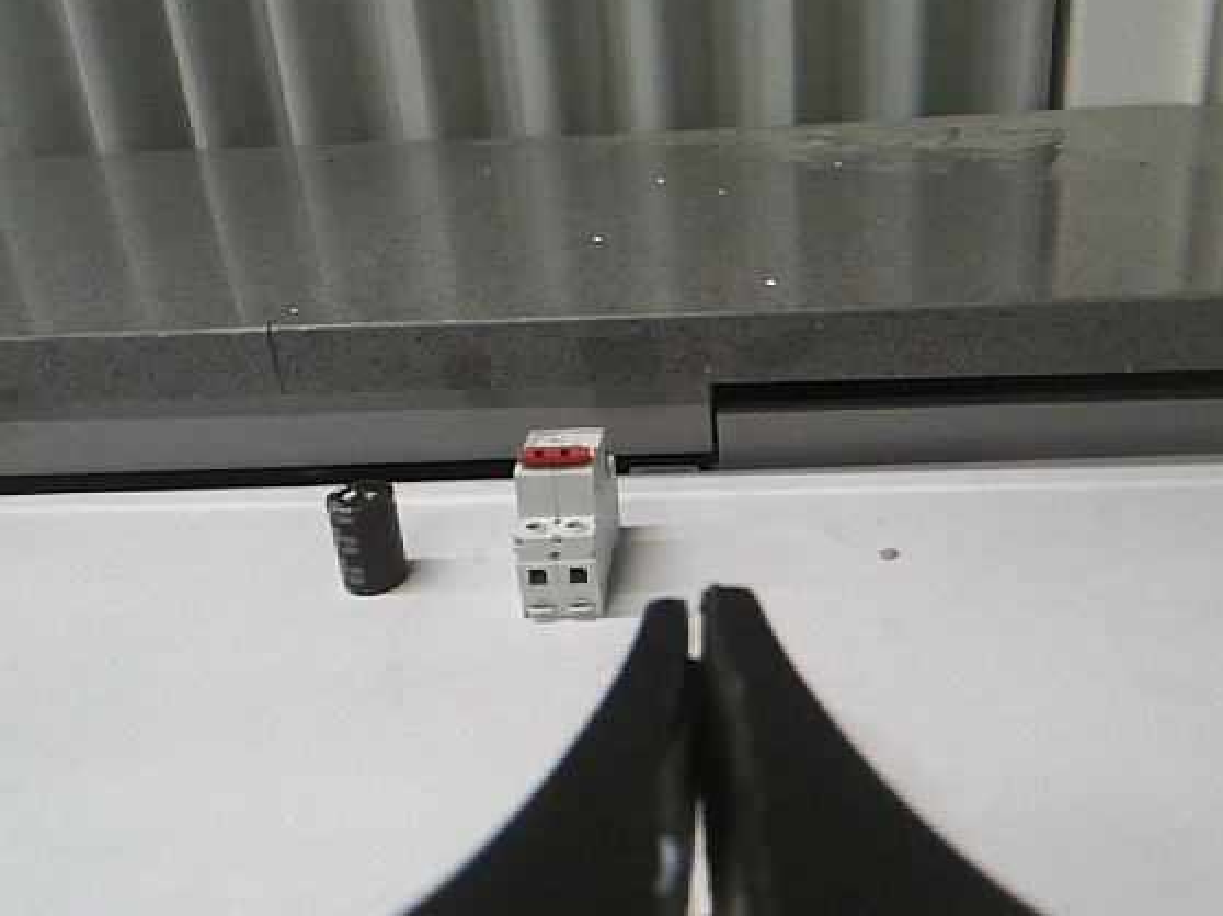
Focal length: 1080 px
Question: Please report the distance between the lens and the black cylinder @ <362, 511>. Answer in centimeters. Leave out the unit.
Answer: 48.4

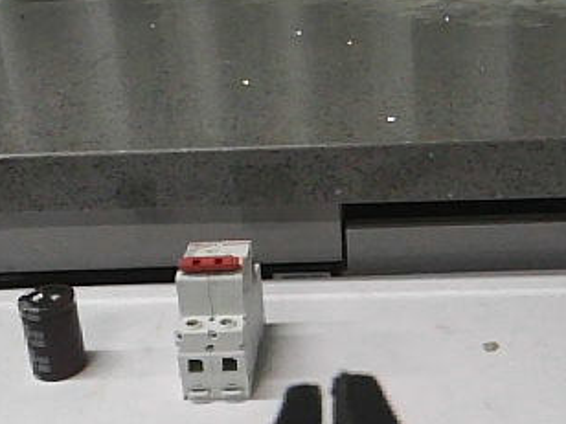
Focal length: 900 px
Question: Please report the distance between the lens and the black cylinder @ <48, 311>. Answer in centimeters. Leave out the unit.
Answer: 48.3

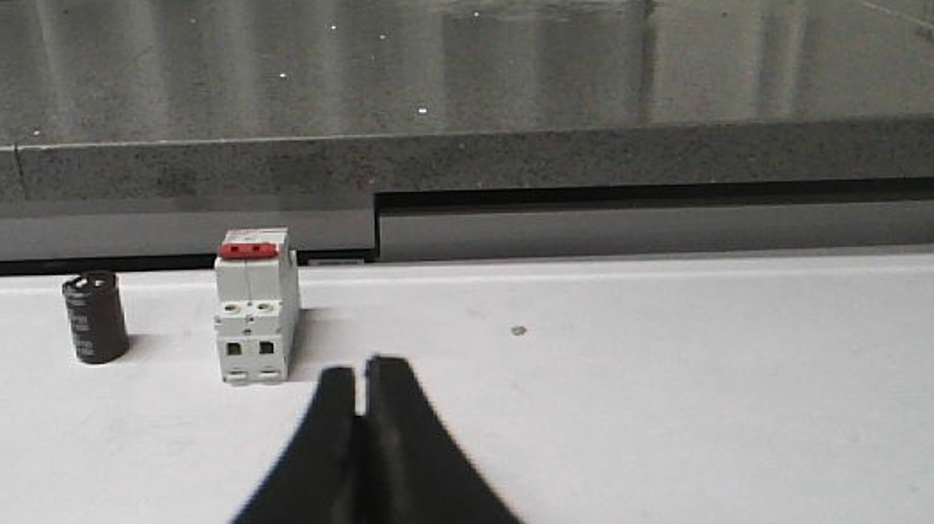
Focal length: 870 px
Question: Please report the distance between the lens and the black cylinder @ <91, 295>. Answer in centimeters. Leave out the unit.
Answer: 48.3

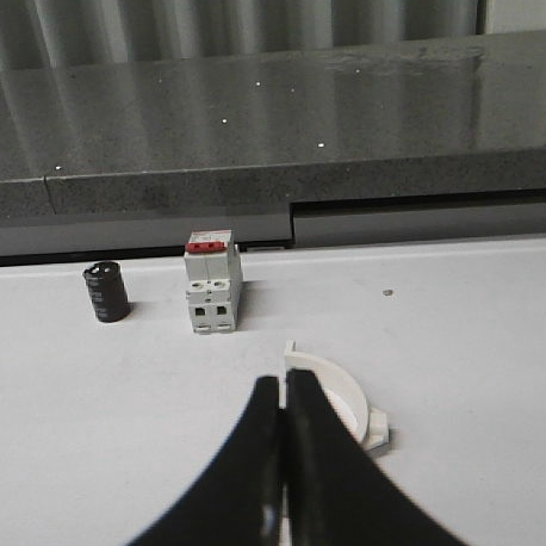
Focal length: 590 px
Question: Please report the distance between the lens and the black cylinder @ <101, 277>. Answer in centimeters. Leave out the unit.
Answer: 48.7

